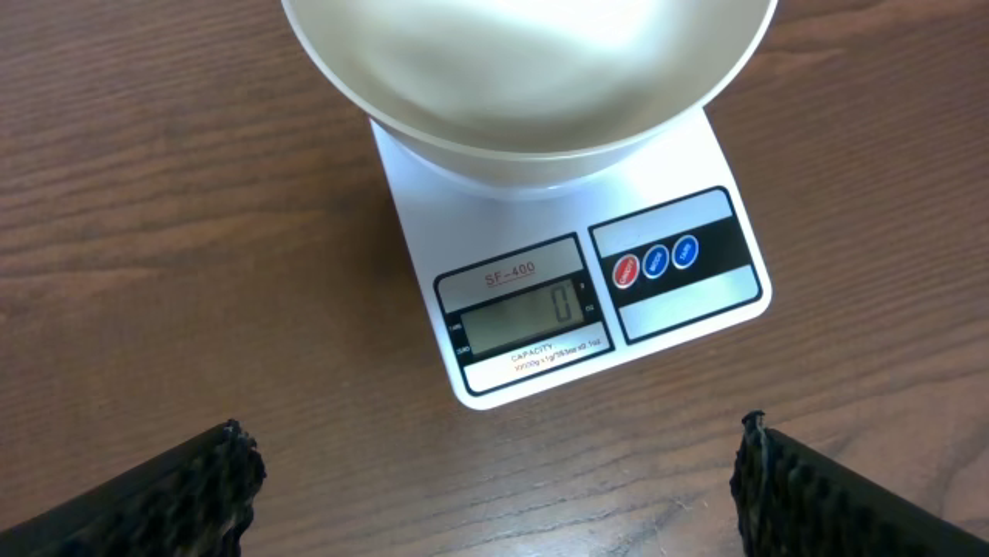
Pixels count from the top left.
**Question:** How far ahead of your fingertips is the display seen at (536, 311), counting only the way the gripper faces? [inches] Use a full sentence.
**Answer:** Counting only the direction the gripper points, the display seen at (536, 311) is ahead of the jaw tips by 4.8 inches.

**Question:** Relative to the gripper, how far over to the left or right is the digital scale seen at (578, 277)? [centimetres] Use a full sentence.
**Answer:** The side offset from the fingertips to the digital scale seen at (578, 277) works out to 3.6 centimetres to the right.

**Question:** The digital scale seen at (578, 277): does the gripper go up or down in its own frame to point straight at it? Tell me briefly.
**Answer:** It's down.

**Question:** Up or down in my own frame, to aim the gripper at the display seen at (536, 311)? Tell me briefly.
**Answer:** Shift down.

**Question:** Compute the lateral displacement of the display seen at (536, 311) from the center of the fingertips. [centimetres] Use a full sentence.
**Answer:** The sideways correction needed to align the end effector with the display seen at (536, 311) is 1.8 centimetres to the right.

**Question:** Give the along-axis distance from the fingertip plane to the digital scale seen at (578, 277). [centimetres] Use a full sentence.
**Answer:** Counting only the direction the gripper points, the digital scale seen at (578, 277) is ahead of the jaw tips by 13.1 centimetres.

